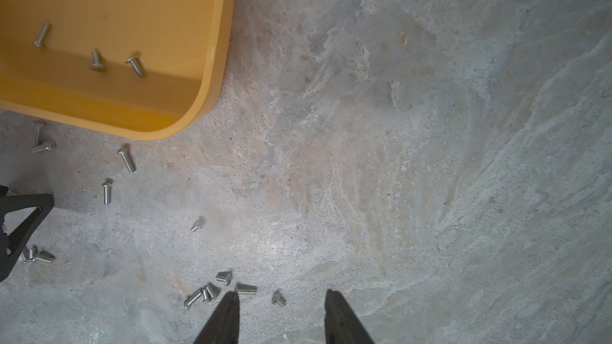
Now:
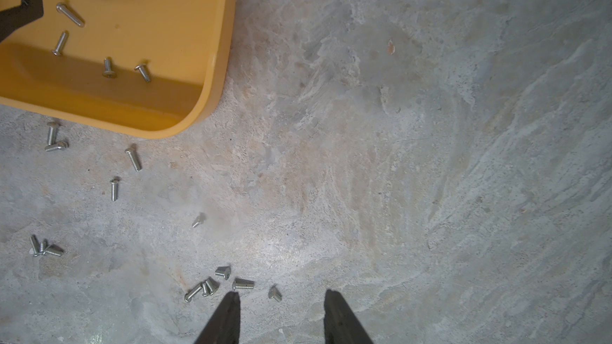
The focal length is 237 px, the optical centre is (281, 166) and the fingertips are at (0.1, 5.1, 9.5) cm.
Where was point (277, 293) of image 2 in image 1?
[281, 299]
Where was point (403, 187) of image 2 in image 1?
[413, 188]
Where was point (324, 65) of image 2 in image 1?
[331, 58]
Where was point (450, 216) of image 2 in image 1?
[462, 217]
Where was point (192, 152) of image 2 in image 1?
[190, 152]
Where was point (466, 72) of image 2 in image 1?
[482, 66]
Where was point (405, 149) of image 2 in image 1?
[416, 148]
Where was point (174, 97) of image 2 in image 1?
[170, 94]
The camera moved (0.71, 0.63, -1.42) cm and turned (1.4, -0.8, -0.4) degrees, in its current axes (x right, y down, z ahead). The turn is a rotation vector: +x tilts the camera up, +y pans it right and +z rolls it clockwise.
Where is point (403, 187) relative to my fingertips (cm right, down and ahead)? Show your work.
Same point in image 1: (413, 188)
Lens distortion: small
Corrected for the turn = (413, 188) rotated by (-1.4, 0.8, 0.4) degrees = (418, 195)
Disparity in x = 418 - 403 = 15 px
Pixels from centre = 418 - 281 = 137 px
Depth = (focal length · move right - pixels from centre · move ahead) / disparity = (237 · 0.71 - 137 · (-1.42)) / 15 = (168.27 - (-194.54)) / 15 = 362.81 / 15 = 24.2 cm
Right of the camera ≈ 12.4 cm
Down from the camera ≈ 2.0 cm
Offset = (right, down, depth) - fingertips = (12.4, 2.0, 24.2) - (0.1, 5.1, 9.5) = (12.3, -3.1, 14.7) cm
Between the fingers? no
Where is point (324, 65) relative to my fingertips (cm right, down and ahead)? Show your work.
Same point in image 1: (331, 58)
Lens distortion: small
Corrected for the turn = (331, 58) rotated by (-1.4, 0.8, 0.4) degrees = (335, 65)
Disparity in x = 335 - 324 = 11 px
Pixels from centre = 335 - 281 = 54 px
Depth = (focal length · move right - pixels from centre · move ahead) / disparity = (237 · 0.71 - 54 · (-1.42)) / 11 = (168.27 - (-76.68)) / 11 = 244.95 / 11 = 22.3 cm
Right of the camera ≈ 4.0 cm
Down from the camera ≈ -8.9 cm
Offset = (right, down, depth) - fingertips = (4.0, -8.9, 22.3) - (0.1, 5.1, 9.5) = (3.9, -14.0, 12.8) cm
Between the fingers? no
